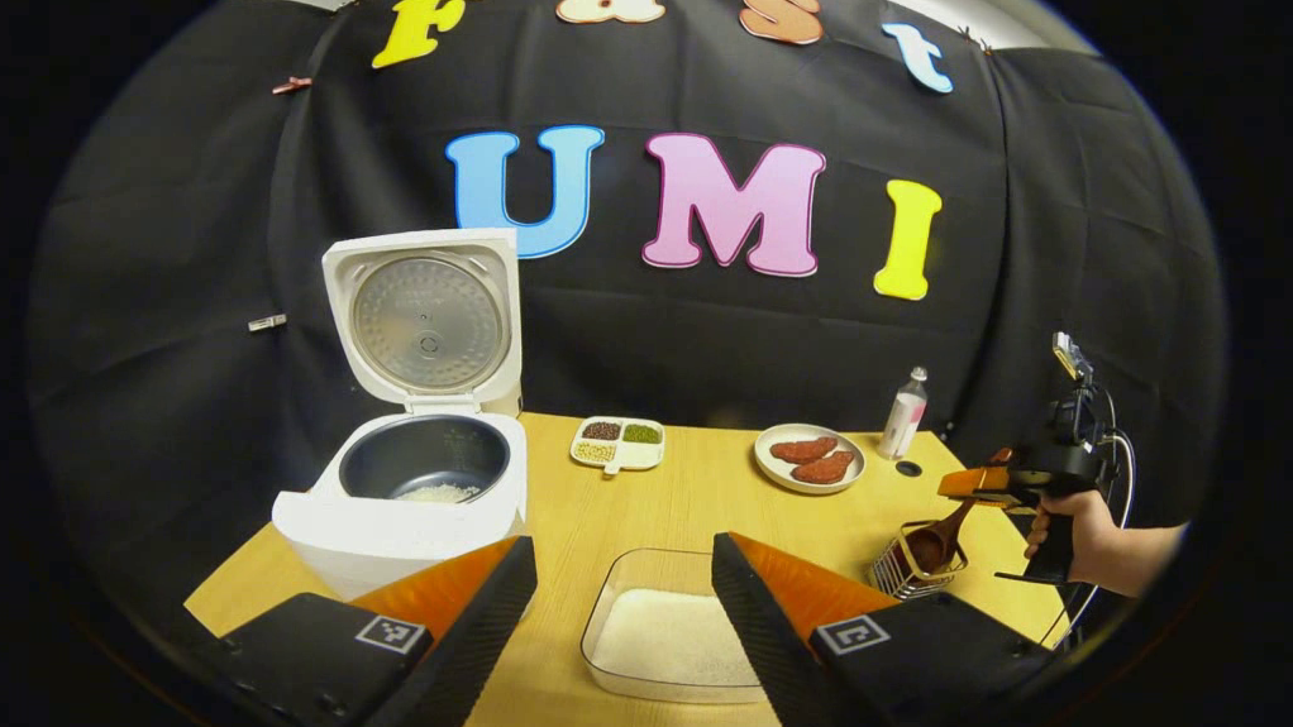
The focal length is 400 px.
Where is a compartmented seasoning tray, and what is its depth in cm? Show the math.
Location: (619, 441)
Opposite edges: (572, 441), (664, 450)
Size in the image = √((664 - 572)² + (450 - 441)²) = 92 px
Actual size ≈ 16.3 cm
Depth = focal length × actual size / size in the image = 400 × 16.3 / 92 = 70.9 cm
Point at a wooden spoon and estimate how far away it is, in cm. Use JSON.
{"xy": [934, 540], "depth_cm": 29.6}
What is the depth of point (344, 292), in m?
0.404
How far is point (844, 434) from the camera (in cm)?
73.7
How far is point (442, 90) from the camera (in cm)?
63.6
